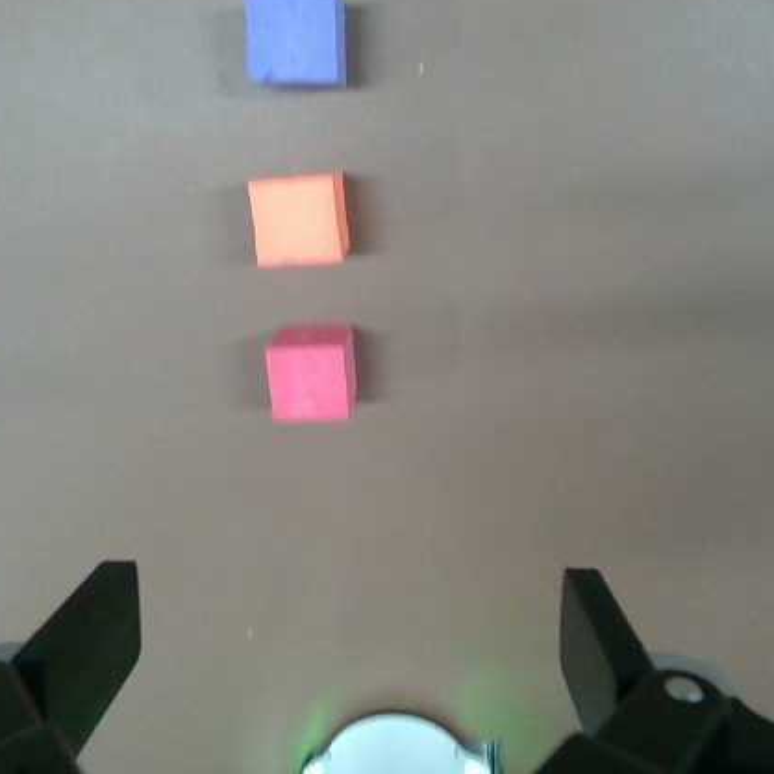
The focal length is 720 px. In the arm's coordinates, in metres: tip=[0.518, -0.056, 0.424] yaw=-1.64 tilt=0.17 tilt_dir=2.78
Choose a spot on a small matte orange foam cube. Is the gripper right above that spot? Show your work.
Small matte orange foam cube: pixel (299, 210)
Going straight down, the gripper lands at: (409, 283)
Offset right in the picture ≈ -0.075 m
Offset up in the picture ≈ 0.064 m
Picture right, in the arm's axes = (cos(yaw), sin(yaw)) = (cos(-1.64), sin(-1.64)) = (-0.069, -0.998)
Picture up, in the arm's axes = (-sin(yaw), cos(yaw)) = (0.998, -0.069)
Move = offset right * picture right + offset up * picture up = -0.075 * (-0.069, -0.998) + 0.064 * (0.998, -0.069) = (0.069, 0.070) m
Goal = tip + move = (0.518, -0.056) + (0.069, 0.070) = (0.587, 0.014) m
Distance to move = sqrt(0.069^2 + 0.070^2) = 0.098 m
Lined up (within 0.02 m)? 0.098 >= 0.02, so no
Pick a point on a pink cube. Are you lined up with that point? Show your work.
Pink cube: pixel (310, 356)
Going straight down, the gripper lands at: (409, 283)
Offset right in the picture ≈ -0.073 m
Offset up in the picture ≈ -0.045 m
Picture right, in the arm's axes = (cos(yaw), sin(yaw)) = (cos(-1.64), sin(-1.64)) = (-0.069, -0.998)
Picture up, in the arm's axes = (-sin(yaw), cos(yaw)) = (0.998, -0.069)
Move = offset right * picture right + offset up * picture up = -0.073 * (-0.069, -0.998) + (-0.045) * (0.998, -0.069) = (-0.040, 0.076) m
Goal = tip + move = (0.518, -0.056) + (-0.040, 0.076) = (0.478, 0.020) m
Distance to move = sqrt((-0.040)^2 + 0.076^2) = 0.086 m
Lined up (within 0.02 m)? 0.086 >= 0.02, so no
